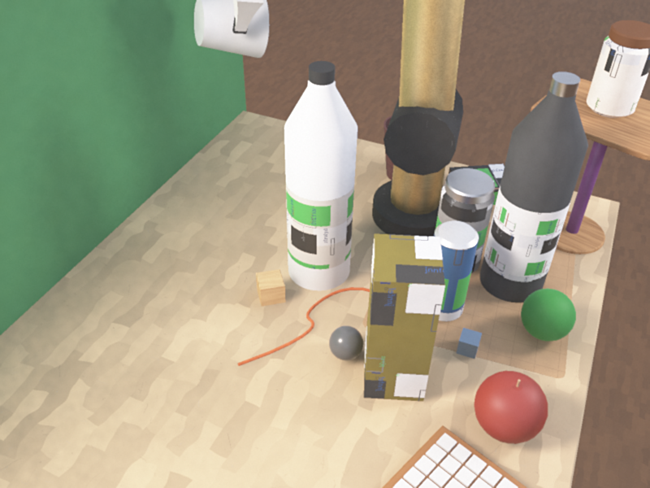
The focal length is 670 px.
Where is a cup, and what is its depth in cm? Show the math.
Location: (221, 27)
Edge pixels: (194, 28), (268, 28)
Size in the image = 268 - 194 = 74 px
Physical size ≈ 10.2 cm
Depth = focal length × physical size / size in the image = 670 × 10.2 / 74 = 92.4 cm
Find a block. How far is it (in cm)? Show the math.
Location: (270, 287)
Edge pixels: (268, 271), (273, 303)
Size in the image = √((273 - 268)² + (303 - 271)²) = 32 px
Physical size ≈ 4.5 cm
Depth = focal length × physical size / size in the image = 670 × 4.5 / 32 = 94.2 cm
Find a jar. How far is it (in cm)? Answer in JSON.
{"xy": [621, 70], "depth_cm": 83.2}
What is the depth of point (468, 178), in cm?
88.2
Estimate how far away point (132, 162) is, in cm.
101.1
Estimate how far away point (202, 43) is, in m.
0.899
